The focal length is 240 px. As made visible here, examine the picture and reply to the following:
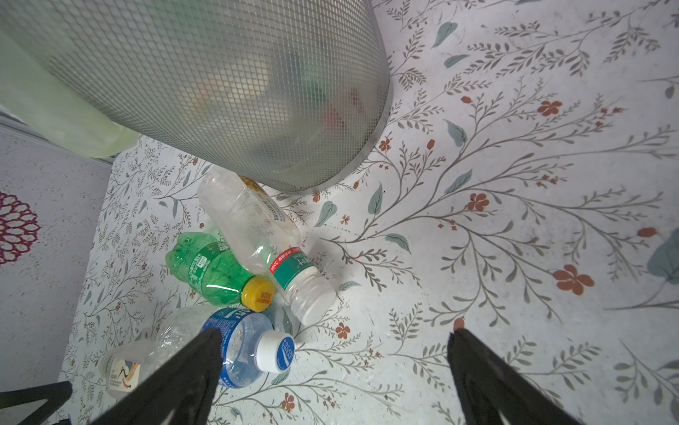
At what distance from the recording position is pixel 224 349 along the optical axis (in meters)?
0.211

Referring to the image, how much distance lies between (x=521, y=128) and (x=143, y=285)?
0.581 meters

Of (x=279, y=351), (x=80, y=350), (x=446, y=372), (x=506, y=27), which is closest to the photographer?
(x=446, y=372)

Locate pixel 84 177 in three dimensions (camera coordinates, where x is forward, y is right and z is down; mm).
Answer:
(657, -702, -75)

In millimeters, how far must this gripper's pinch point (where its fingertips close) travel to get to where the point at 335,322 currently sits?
151

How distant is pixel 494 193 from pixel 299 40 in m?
0.184

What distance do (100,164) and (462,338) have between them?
0.970m

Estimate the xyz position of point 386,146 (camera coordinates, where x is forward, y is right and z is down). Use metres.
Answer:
(0.260, 0.054, -0.062)

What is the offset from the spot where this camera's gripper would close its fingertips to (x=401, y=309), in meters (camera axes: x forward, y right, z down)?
(0.114, 0.057, 0.034)

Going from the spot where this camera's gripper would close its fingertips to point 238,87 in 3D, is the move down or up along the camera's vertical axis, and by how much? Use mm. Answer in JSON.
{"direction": "up", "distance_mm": 122}

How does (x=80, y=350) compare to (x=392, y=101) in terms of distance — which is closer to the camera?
(x=392, y=101)

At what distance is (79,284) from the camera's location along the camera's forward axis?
59.8 centimetres

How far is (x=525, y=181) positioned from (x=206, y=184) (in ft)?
1.089

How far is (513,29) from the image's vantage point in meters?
0.226

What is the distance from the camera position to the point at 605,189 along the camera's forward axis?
166mm

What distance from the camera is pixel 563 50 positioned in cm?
20.1

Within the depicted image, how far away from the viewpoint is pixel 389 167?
0.251 m

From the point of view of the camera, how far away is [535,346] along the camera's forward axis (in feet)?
0.531

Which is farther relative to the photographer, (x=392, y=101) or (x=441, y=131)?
(x=392, y=101)

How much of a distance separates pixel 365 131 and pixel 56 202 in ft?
2.710

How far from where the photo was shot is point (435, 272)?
203 millimetres

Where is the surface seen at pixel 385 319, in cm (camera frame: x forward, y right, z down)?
(21.3, 4.3, 9.5)

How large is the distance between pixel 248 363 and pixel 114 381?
0.209 metres

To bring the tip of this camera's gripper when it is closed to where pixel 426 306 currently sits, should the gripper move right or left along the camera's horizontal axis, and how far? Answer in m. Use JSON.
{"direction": "right", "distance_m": 0.076}

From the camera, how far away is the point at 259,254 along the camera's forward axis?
0.228 metres

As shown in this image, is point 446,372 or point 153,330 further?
point 153,330

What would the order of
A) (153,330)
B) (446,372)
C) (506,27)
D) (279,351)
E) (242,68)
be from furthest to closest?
(153,330), (506,27), (279,351), (446,372), (242,68)
